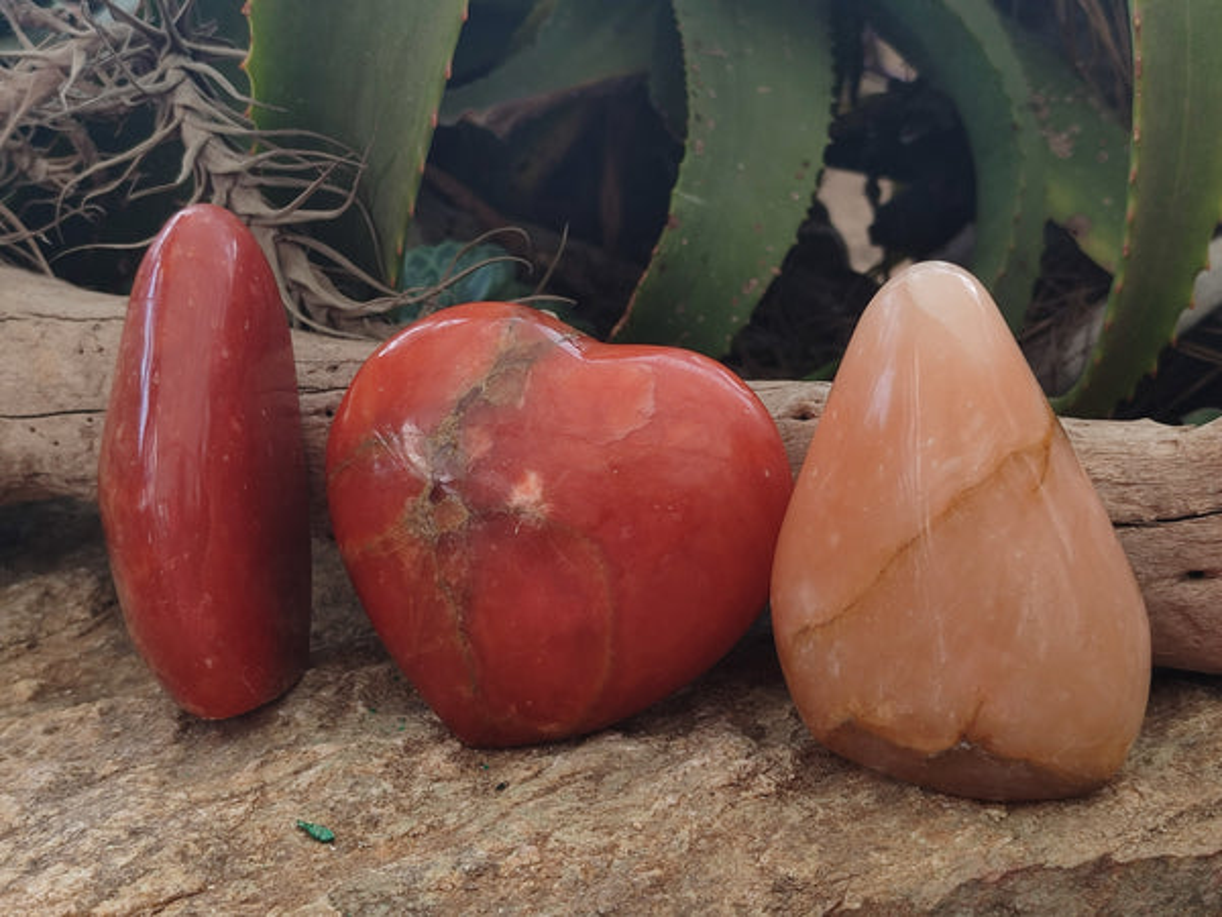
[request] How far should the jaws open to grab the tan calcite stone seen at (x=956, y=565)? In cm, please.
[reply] Probably around 7.5 centimetres.
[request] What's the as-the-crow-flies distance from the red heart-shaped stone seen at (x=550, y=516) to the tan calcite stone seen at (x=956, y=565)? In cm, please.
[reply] Roughly 9.2 centimetres.
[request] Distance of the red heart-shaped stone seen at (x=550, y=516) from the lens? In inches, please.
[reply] I'd say 15.7 inches.
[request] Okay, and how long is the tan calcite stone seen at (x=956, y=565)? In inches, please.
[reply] 4.5 inches or so.
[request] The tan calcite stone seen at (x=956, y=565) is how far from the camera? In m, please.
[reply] It's about 0.371 metres away.
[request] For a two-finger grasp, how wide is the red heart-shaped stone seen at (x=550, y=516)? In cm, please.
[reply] Roughly 10.6 centimetres.
